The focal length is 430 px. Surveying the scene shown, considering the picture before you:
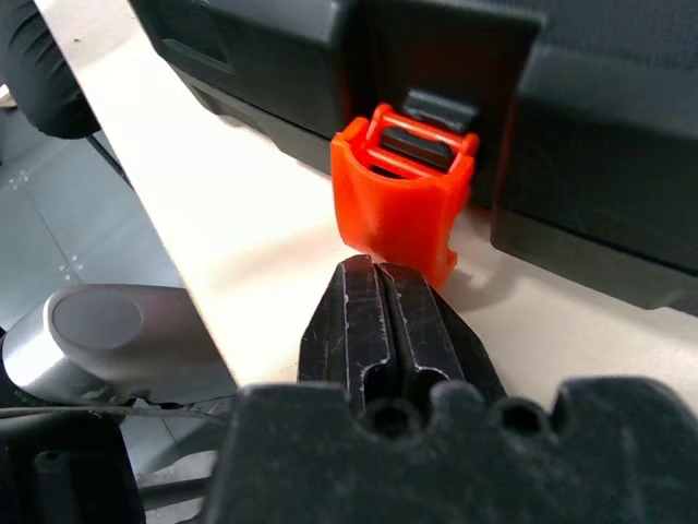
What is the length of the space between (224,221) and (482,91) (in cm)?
9.3

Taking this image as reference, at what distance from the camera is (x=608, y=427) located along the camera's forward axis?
0.06 metres

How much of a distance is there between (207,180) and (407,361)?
11.2cm

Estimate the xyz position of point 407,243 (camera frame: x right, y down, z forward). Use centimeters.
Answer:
(1.5, -0.4, 10.4)

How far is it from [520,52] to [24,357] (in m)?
0.33

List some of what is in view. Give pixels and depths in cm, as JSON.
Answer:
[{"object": "orange latch", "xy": [404, 191], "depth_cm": 8.7}]

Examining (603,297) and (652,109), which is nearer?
(652,109)

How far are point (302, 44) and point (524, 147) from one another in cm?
4.7

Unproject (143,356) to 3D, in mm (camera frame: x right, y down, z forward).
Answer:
(-144, 71, 310)

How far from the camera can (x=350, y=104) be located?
0.309 ft

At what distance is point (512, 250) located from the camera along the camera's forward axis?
0.10 metres

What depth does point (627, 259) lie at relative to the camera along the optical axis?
3.30 inches

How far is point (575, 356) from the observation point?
10.0cm

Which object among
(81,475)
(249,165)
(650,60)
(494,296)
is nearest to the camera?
(650,60)

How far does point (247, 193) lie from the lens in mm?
146

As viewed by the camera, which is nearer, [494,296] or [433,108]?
[433,108]

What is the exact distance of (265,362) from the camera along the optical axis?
118mm

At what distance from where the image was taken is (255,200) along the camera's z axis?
144 mm
